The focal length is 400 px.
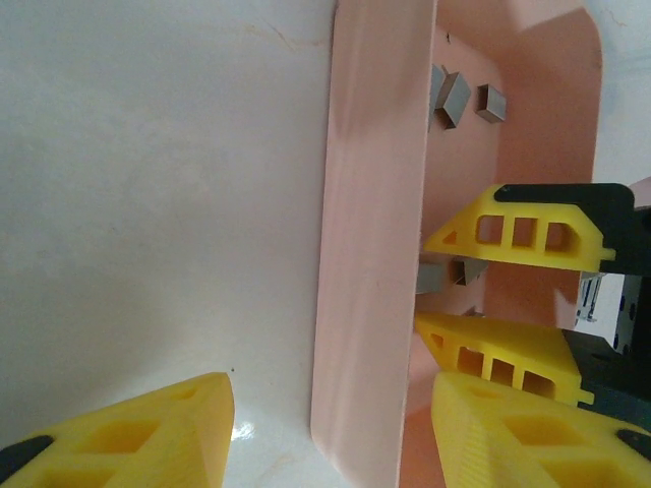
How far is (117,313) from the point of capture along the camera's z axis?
0.10m

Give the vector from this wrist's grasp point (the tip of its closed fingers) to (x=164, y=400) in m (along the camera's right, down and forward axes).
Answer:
(-0.033, -0.005, -0.017)

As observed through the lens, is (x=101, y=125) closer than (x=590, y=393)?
Yes

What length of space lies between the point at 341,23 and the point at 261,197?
2.35 inches

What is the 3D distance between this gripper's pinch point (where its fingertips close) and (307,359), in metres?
0.04

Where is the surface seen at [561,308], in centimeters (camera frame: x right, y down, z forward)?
(11.1, 3.1, 18.7)

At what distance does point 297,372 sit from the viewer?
0.13 metres

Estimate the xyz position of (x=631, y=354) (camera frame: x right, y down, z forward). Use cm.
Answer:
(10.9, 4.0, 14.2)

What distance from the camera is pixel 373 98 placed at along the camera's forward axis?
0.358ft

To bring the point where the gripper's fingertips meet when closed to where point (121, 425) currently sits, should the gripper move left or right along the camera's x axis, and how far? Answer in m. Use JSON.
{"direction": "left", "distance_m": 0.038}

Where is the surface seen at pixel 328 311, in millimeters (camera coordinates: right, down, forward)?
(1, 22, 128)

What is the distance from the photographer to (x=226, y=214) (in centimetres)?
11.0

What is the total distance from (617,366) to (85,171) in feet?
0.54

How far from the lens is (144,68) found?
0.303 feet

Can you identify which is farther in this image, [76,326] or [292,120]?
[292,120]

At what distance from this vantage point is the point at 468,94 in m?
0.17

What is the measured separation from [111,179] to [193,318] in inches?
1.61

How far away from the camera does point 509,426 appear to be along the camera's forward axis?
6.9 cm

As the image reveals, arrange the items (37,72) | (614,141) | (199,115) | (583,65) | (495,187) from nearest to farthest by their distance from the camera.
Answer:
(37,72)
(199,115)
(495,187)
(583,65)
(614,141)

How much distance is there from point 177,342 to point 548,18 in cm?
18.0

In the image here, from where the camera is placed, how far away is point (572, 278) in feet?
0.60

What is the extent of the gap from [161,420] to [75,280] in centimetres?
4.0

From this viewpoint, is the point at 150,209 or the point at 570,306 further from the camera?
the point at 570,306

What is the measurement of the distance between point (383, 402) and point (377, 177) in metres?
0.06

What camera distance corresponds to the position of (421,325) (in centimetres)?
15.8

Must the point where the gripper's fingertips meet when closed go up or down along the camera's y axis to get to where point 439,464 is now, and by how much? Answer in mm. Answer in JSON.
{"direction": "down", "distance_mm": 50}

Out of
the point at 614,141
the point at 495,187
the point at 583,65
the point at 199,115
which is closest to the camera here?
the point at 199,115
